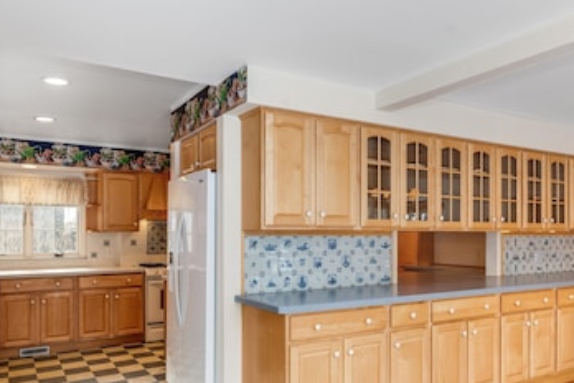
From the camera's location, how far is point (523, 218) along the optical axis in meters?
4.42

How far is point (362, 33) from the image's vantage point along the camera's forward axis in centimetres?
260

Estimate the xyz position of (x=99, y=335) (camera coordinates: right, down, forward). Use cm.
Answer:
(-210, 163, 552)

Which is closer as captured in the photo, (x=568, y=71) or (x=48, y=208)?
(x=568, y=71)

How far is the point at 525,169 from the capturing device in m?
4.47

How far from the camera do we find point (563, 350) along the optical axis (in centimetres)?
405

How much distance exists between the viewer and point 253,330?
313cm

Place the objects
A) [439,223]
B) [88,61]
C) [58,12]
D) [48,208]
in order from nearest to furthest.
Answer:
[58,12]
[88,61]
[439,223]
[48,208]

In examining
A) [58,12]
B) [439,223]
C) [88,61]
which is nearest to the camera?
[58,12]

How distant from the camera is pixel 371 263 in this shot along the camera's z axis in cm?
382

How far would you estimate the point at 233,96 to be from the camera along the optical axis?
126 inches

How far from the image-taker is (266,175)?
3109mm

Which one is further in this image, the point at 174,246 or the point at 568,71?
the point at 174,246

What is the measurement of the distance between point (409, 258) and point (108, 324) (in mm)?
3462

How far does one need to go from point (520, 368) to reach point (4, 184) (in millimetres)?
5713

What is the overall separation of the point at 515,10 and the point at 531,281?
2.59 m

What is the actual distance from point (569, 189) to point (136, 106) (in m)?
4.14

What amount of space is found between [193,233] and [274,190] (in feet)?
2.49

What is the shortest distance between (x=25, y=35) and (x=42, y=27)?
0.16 metres

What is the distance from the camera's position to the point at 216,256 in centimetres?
332

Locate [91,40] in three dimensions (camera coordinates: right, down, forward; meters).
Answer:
(-1.03, -0.78, 2.73)

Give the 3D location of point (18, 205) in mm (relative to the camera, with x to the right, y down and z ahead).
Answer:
(-3178, 188, 6010)
